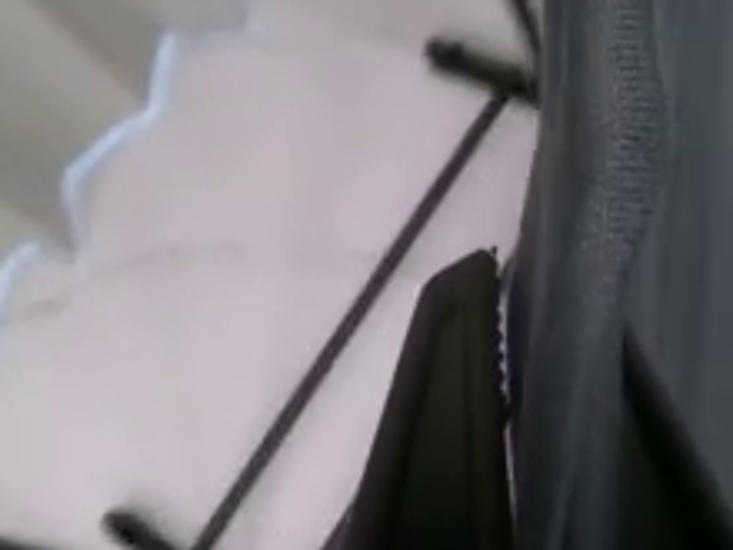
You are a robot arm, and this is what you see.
Please determine how far apart the point at (x=174, y=341) and the point at (x=518, y=78) are. Use m. Round it.

~0.6 m.

Please determine how far apart the point at (x=78, y=108) and the point at (x=318, y=311) are. Use m. Round it.

~0.5 m.

Please determine how far apart the point at (x=111, y=161) and the point at (x=148, y=8) are. Use m. Round it.

~0.2 m.

